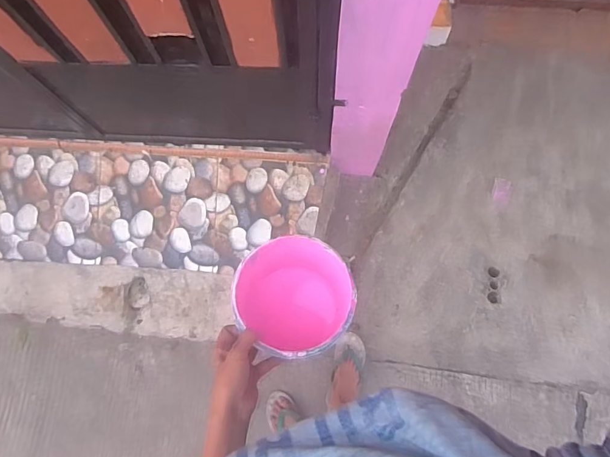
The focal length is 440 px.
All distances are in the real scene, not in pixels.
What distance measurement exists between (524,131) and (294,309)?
1328 mm

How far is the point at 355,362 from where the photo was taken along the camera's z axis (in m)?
1.426

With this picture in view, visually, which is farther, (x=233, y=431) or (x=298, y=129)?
(x=298, y=129)

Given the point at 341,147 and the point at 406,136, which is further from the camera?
the point at 406,136

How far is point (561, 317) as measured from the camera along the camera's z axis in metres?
1.517

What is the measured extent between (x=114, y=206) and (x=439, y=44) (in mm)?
1364

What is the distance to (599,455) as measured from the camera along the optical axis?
0.203 metres

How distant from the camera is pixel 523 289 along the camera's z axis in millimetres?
1563

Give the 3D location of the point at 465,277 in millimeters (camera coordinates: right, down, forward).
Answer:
(577, 175, 1570)

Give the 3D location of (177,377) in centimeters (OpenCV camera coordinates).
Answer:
(-43.0, 50.2, 145.4)

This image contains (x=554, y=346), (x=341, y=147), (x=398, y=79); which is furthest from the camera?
(x=554, y=346)

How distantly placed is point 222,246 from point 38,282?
653 mm

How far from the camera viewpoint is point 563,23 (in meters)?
1.691

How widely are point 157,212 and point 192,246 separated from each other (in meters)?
0.171

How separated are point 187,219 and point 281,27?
803mm

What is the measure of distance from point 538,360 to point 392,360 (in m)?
0.494

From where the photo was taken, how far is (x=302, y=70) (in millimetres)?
989

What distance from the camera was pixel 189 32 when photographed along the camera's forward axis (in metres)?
0.868

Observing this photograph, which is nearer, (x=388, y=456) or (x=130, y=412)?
(x=388, y=456)

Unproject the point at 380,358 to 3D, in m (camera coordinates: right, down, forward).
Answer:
(0.253, 0.440, 1.460)

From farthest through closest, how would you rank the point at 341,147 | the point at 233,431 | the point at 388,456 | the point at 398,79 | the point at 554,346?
the point at 554,346, the point at 341,147, the point at 398,79, the point at 233,431, the point at 388,456

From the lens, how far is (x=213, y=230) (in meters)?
1.479

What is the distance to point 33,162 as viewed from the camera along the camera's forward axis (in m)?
1.526
